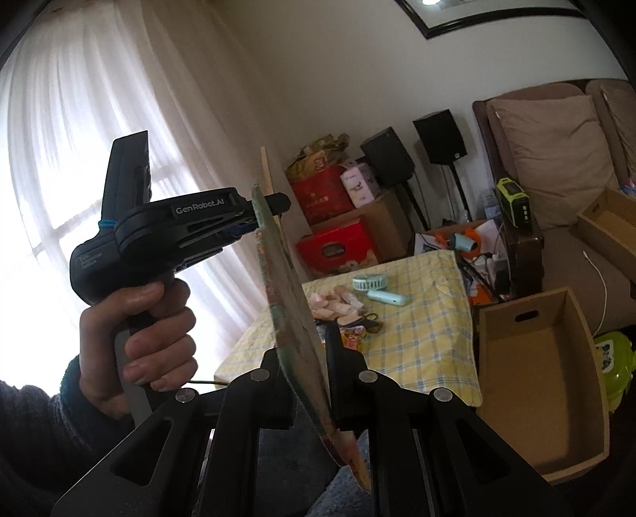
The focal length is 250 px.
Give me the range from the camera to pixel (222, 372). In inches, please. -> 23.1
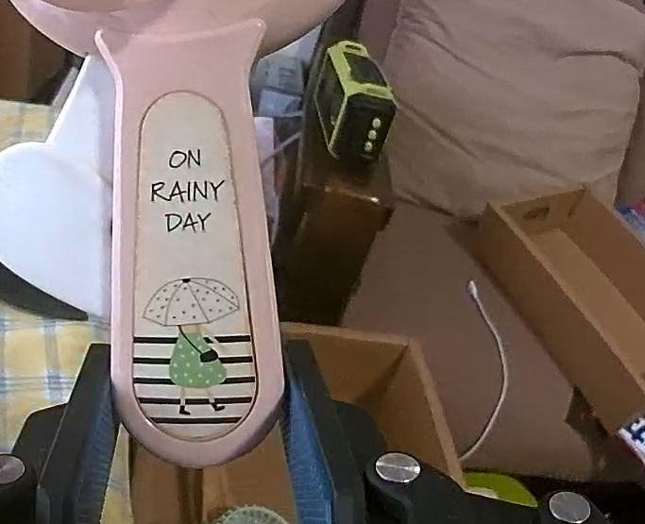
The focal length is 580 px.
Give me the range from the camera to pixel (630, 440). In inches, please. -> 26.3
